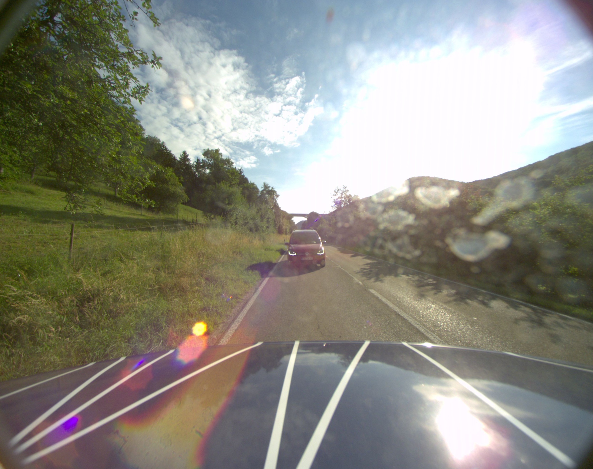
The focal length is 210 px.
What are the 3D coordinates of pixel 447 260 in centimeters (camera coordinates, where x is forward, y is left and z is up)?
(1303, -939, -150)

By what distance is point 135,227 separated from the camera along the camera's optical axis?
47.3ft

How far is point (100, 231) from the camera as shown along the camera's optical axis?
1155cm

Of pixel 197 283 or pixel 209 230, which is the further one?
pixel 209 230

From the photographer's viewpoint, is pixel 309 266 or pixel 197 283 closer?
pixel 197 283

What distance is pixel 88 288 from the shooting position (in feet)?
13.8

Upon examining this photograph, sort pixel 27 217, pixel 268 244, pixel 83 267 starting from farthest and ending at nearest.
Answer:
pixel 268 244 > pixel 27 217 > pixel 83 267

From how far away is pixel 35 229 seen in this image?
996cm

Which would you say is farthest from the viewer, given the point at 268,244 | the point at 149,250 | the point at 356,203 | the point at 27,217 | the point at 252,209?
the point at 356,203

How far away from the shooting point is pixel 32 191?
19562mm

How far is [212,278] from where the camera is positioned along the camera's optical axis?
650 cm

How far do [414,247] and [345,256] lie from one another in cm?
585

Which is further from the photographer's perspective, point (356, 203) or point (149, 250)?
point (356, 203)

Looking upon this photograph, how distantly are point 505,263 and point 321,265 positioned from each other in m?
7.97

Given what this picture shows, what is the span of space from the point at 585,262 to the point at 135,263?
12.8 meters

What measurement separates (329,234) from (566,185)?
5095cm

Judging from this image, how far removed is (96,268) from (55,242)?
5274 mm

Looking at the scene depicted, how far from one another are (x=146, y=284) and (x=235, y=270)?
3.51 meters

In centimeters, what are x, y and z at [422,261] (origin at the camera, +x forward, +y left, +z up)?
(1530, -917, -180)

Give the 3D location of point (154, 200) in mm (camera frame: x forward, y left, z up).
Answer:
(34830, 23892, 6145)

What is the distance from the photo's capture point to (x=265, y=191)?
37.2m

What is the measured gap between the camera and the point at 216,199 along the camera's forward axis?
18.7 metres

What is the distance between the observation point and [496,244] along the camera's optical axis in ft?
24.4
